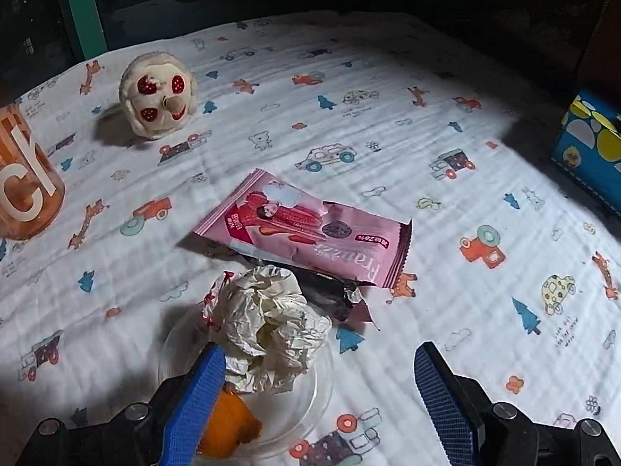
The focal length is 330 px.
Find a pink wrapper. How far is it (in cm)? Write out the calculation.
Location: (266, 219)
Edge pixels: (223, 201), (403, 266)
Size in the image = √((403 - 223)² + (266 - 201)²) = 191 px
Physical size ≈ 13.1 cm
Depth = focal length · physical size / size in the image = 330 · 13.1 / 191 = 22.6 cm
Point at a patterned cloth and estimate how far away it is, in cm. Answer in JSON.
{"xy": [541, 301], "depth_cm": 20.2}
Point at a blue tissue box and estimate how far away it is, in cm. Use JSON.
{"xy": [582, 145], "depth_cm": 24.2}
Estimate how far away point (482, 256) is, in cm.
22.2
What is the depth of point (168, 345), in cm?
18.0
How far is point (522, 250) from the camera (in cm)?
22.7
